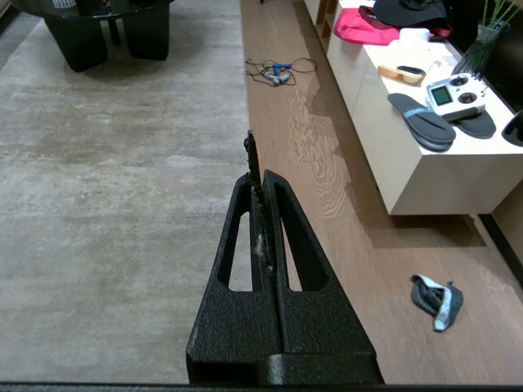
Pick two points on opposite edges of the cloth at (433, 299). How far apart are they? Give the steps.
Physical size ~ 12.7 cm
Endpoints: (421, 309), (453, 285)
Size in pixels = sqrt((453 - 421)**2 + (309 - 285)**2) = 40 px
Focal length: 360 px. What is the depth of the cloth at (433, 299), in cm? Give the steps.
Distance = focal length * physical size / size in pixels = 360 * 12.7 / 40 = 114.3 cm
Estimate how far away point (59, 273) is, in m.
1.211
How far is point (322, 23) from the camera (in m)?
2.252
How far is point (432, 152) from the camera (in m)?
1.037
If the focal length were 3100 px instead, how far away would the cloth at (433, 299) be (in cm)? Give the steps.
Distance = focal length * physical size / size in pixels = 3100 * 12.7 / 40 = 984.2 cm
